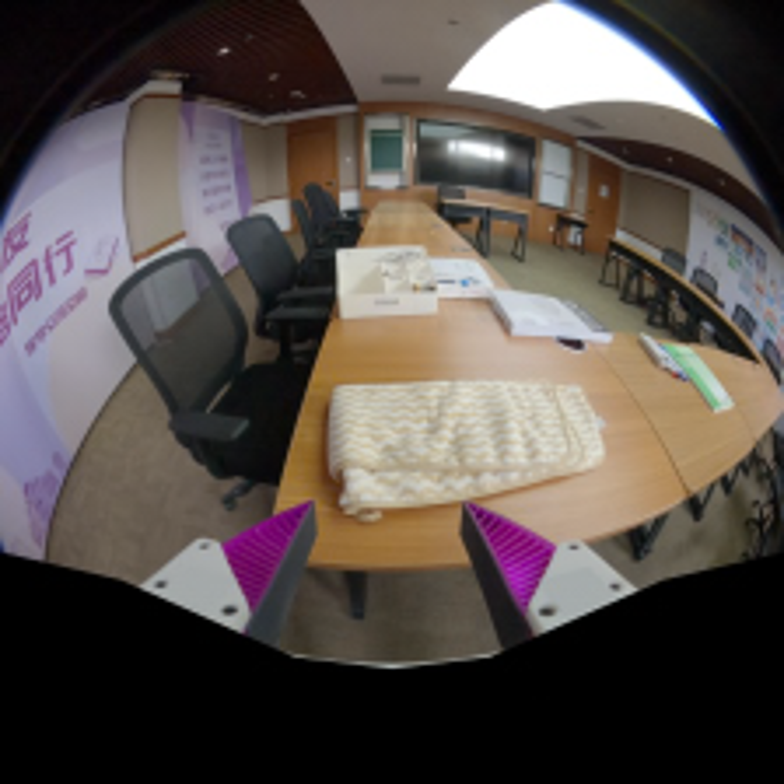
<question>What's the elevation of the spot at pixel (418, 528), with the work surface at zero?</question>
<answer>0.0 cm</answer>
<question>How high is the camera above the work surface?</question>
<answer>30.0 cm</answer>
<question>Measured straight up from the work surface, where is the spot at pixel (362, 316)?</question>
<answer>0.0 cm</answer>
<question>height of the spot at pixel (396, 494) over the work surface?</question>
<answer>2.1 cm</answer>
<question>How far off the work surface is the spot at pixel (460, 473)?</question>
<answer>1.9 cm</answer>
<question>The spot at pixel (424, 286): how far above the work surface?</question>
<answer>5.4 cm</answer>
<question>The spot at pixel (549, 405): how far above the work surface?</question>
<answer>2.7 cm</answer>
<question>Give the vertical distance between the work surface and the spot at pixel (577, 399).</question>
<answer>2.3 cm</answer>
